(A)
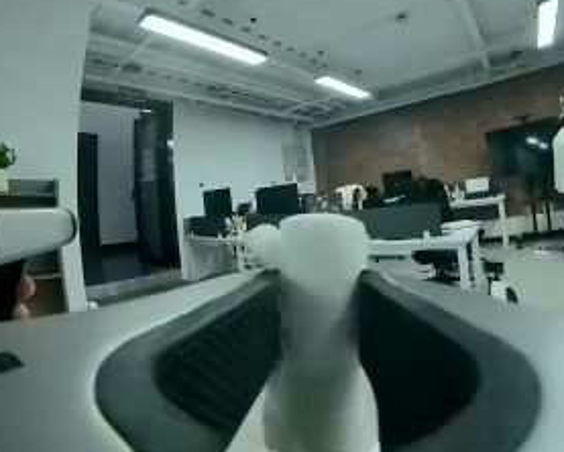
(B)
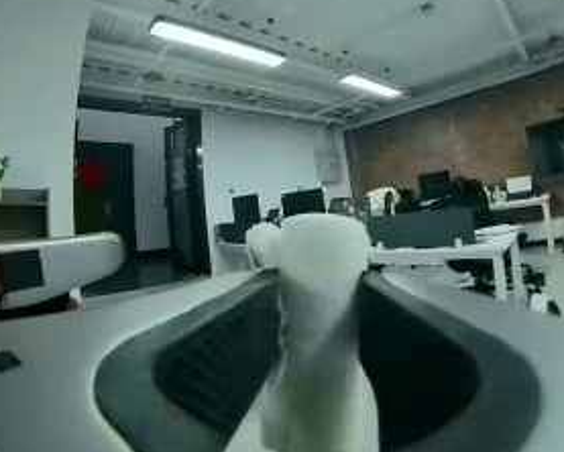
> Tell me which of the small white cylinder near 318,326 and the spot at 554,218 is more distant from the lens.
Of the two, the small white cylinder near 318,326 and the spot at 554,218, the farther is the spot at 554,218.
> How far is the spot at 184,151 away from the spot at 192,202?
The real-world distance between the spot at 184,151 and the spot at 192,202 is approximately 0.72 m.
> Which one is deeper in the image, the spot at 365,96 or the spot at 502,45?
In terms of distance to the camera, between the spot at 502,45 and the spot at 365,96 the larger belongs to the spot at 365,96.
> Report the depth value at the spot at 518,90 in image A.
The spot at 518,90 in image A sits 3.33 m from the camera.
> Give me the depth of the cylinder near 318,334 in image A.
From where the picture was taken, the cylinder near 318,334 in image A is about 0.12 m away.
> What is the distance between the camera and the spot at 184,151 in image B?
Relative to the camera, the spot at 184,151 in image B sits at a depth of 4.18 m.
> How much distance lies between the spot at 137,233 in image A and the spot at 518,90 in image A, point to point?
The distance of the spot at 137,233 in image A from the spot at 518,90 in image A is about 5.89 m.
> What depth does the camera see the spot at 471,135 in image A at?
The distance from the camera to the spot at 471,135 in image A comes out to 3.96 m.
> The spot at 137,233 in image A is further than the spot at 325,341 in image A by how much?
The extra depth of the spot at 137,233 in image A over the spot at 325,341 in image A is 4.29 m.
